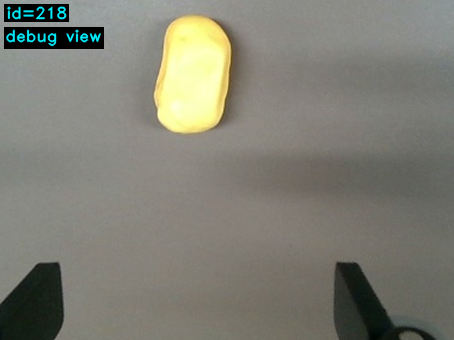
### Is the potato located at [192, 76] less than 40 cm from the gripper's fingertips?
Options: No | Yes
Yes

